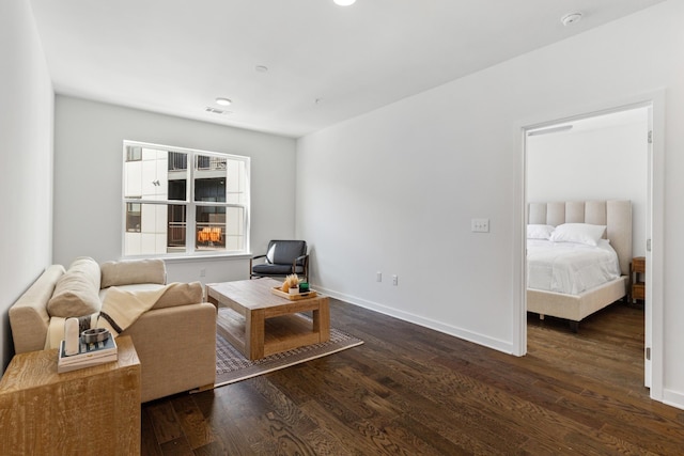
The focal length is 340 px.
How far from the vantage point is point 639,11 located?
2.26 m

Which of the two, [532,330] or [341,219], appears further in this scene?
[341,219]

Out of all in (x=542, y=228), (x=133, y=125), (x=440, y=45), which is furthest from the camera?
(x=542, y=228)

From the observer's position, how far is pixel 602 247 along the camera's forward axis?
4828 millimetres

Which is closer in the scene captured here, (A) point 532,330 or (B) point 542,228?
(A) point 532,330

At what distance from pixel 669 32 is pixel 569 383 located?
2.40 meters

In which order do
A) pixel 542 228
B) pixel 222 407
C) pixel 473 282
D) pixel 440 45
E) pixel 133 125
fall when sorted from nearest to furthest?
pixel 222 407 → pixel 440 45 → pixel 473 282 → pixel 133 125 → pixel 542 228

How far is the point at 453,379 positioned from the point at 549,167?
487 centimetres

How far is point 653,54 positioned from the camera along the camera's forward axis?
7.27 feet

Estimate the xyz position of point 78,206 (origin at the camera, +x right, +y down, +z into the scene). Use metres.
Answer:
(-3.13, -0.25, 4.06)

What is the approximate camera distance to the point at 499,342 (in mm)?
3045

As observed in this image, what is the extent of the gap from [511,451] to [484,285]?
1.64m

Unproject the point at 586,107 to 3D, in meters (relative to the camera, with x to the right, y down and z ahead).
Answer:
(1.79, -0.89, 2.51)

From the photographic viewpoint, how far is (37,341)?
1.68 m

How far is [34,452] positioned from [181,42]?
2.74 m

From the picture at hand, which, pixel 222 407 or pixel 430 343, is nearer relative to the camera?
pixel 222 407

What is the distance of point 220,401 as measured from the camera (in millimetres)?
2160

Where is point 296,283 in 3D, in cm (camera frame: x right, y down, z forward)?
(-42, 51, 315)

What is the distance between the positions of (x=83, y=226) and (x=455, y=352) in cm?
437

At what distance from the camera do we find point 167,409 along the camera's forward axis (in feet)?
6.70

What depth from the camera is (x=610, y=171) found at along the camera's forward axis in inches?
205

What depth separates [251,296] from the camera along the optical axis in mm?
3191

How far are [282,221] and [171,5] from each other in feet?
12.4
